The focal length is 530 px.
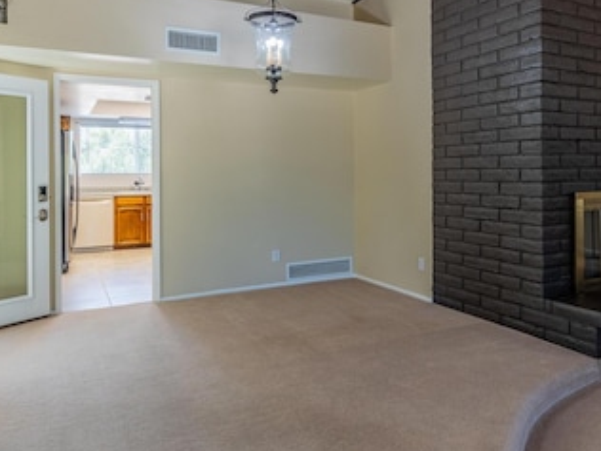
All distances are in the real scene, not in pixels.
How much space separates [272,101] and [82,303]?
2686 millimetres

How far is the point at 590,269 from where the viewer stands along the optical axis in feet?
12.3

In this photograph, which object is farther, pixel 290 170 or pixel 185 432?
pixel 290 170

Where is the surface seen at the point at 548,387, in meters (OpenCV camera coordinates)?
(1.39, 0.89, 2.86)

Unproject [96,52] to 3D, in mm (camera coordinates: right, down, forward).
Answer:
(-1516, -1307, 4037)

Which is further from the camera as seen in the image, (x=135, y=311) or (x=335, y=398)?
(x=135, y=311)

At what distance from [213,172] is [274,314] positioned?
165 centimetres

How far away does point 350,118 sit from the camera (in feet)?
19.2

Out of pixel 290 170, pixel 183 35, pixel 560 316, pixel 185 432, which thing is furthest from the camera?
pixel 290 170

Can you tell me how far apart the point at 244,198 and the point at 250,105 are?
0.95 m

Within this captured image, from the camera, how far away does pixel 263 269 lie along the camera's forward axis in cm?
557

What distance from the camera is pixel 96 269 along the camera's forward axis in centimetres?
707

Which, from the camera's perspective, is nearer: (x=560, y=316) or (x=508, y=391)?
(x=508, y=391)

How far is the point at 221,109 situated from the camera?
527cm

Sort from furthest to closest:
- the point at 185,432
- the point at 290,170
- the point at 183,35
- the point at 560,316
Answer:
the point at 290,170 > the point at 183,35 > the point at 560,316 > the point at 185,432

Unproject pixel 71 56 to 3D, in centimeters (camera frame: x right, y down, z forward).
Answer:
(-172, -129, 410)

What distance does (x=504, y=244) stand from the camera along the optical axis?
383 centimetres

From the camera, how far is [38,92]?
4482 mm

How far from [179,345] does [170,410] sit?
1057mm

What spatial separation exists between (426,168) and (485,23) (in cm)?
134

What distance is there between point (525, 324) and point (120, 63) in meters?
3.75

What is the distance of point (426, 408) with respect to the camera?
2.62m

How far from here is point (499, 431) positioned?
235 cm
